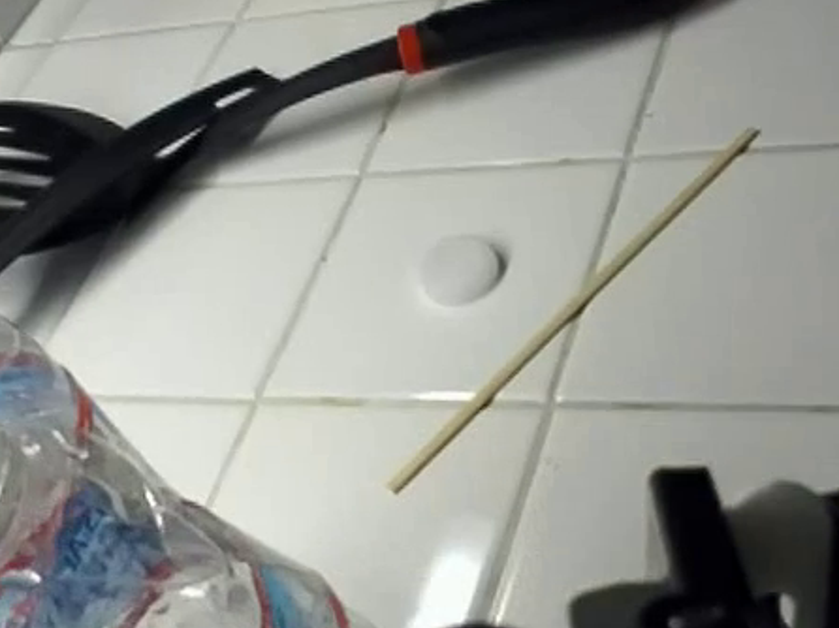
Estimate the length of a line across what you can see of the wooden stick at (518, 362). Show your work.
Physical span ≈ 17.9 cm
Edge pixels: (391, 490), (751, 130)
Span in pixels = √((751 − 391)² + (490 − 130)²) = 509 px
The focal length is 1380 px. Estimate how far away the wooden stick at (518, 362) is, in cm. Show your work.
Depth = focal length × physical span ÷ span in pixels = 1380 × 17.9 ÷ 509 = 48.5 cm
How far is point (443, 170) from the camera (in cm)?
53.0
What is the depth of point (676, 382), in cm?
42.5
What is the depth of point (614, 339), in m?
0.445
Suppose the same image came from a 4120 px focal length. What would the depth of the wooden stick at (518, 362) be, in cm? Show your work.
Depth = focal length × physical span ÷ span in pixels = 4120 × 17.9 ÷ 509 = 144.9 cm
